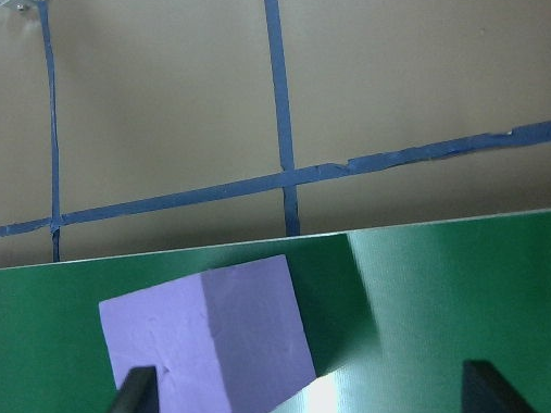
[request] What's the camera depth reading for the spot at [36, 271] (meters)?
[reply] 0.340
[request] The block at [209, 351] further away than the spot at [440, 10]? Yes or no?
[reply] no
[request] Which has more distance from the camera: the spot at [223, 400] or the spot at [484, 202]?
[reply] spot at [484, 202]
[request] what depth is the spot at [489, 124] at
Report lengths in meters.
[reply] 0.261
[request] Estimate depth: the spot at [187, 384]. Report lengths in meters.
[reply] 0.196
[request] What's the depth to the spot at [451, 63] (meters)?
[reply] 0.272
